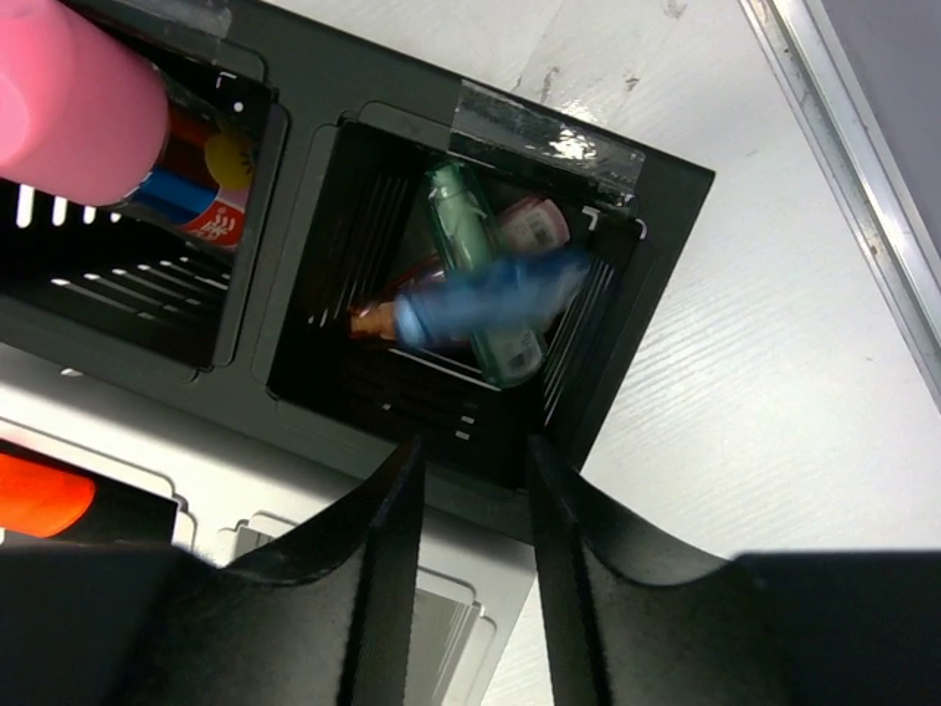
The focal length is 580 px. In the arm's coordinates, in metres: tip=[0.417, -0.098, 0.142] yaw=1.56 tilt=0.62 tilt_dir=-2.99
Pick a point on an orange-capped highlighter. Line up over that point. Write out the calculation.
Orange-capped highlighter: at (44, 499)
Going straight down, the gripper lands at: (478, 426)
Offset right in the image ≈ -0.135 m
Offset up in the image ≈ -0.030 m
Image right, in the arm's axes = (cos(yaw), sin(yaw)) = (cos(1.56), sin(1.56)) = (0.011, 1.000)
Image up, in the arm's axes = (-sin(yaw), cos(yaw)) = (-1.000, 0.011)
Move = offset right * image right + offset up * image up = -0.135 * (0.011, 1.000) + (-0.030) * (-1.000, 0.011) = (0.029, -0.135) m
Target = tip + move = (0.417, -0.098) + (0.029, -0.135) = (0.446, -0.233) m
Distance to move = sqrt(0.029^2 + (-0.135)^2) = 0.138 m
Already lined up (within 0.02 m)? 0.138 >= 0.02, so no
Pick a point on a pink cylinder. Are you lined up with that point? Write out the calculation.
Pink cylinder: at (83, 102)
Going straight down, the gripper lands at: (478, 426)
Offset right in the image ≈ -0.086 m
Offset up in the image ≈ 0.078 m
Image right, in the arm's axes = (cos(yaw), sin(yaw)) = (cos(1.56), sin(1.56)) = (0.011, 1.000)
Image up, in the arm's axes = (-sin(yaw), cos(yaw)) = (-1.000, 0.011)
Move = offset right * image right + offset up * image up = -0.086 * (0.011, 1.000) + 0.078 * (-1.000, 0.011) = (-0.079, -0.085) m
Target = tip + move = (0.417, -0.098) + (-0.079, -0.085) = (0.338, -0.183) m
Distance to move = sqrt((-0.079)^2 + (-0.085)^2) = 0.116 m
Lined up (within 0.02 m)? 0.116 >= 0.02, so no
